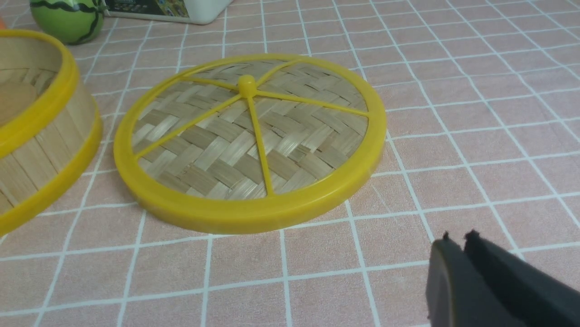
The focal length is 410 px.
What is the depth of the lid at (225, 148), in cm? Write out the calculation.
True size ≈ 21.0 cm
Endpoints: (117, 168), (386, 120)
Size in pixels = √((386 - 117)² + (168 - 120)²) = 273 px
Distance from the camera = focal length × true size / size in pixels = 410 × 21.0 / 273 = 31.5 cm
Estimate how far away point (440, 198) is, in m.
0.293
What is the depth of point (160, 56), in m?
0.473
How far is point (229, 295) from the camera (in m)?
0.246
